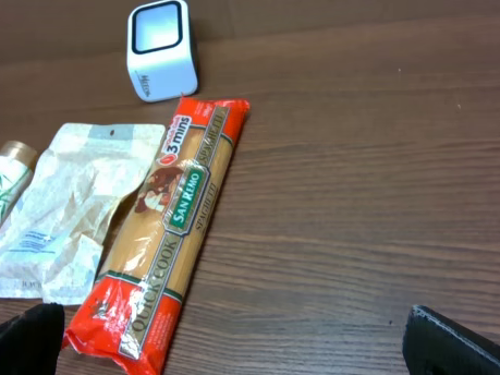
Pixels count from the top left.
What is the projected distance from the fingertips to the long packet at pixel column 121, row 327 along the approach direction?
12.5 centimetres.

In the wrist view, how should the gripper be shifted to sit in line with the long packet at pixel column 121, row 327?
Left 8.3 centimetres, then down 12.8 centimetres.

